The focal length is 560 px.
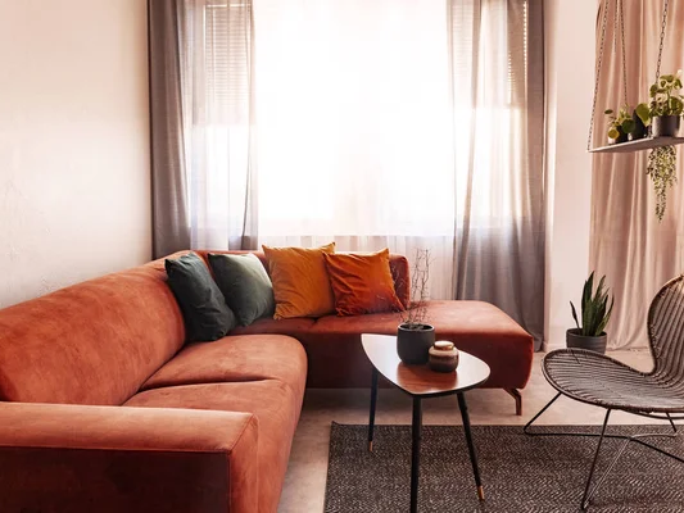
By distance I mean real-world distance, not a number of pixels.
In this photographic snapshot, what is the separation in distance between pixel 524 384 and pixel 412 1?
262cm

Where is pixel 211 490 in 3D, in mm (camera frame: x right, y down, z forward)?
(-269, 481, 1147)

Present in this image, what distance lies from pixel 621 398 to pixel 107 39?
3.08 m

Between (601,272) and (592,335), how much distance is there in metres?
0.86

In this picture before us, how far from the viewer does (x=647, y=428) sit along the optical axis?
8.72 feet

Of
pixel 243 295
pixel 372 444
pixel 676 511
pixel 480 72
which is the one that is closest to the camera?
pixel 676 511

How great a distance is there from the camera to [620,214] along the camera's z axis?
13.3 ft

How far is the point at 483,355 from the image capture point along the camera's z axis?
9.26 ft

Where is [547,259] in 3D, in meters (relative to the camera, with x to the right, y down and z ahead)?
(1.42, 0.02, 3.89)

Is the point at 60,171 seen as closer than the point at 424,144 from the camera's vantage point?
Yes

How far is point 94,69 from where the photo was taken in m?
2.91

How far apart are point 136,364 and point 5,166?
3.01ft

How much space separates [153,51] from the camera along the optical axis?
3.76 meters

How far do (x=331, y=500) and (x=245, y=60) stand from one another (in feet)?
9.52

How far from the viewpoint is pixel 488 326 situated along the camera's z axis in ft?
9.50

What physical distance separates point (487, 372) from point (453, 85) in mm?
2409

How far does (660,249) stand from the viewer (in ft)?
13.4

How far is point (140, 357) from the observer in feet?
6.98

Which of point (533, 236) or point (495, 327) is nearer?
point (495, 327)

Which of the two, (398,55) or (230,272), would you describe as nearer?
(230,272)

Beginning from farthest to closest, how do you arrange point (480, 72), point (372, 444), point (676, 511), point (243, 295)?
point (480, 72) → point (243, 295) → point (372, 444) → point (676, 511)

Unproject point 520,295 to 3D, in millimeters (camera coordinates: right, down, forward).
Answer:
(1260, 277, 3976)

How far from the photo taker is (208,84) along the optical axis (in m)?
3.82
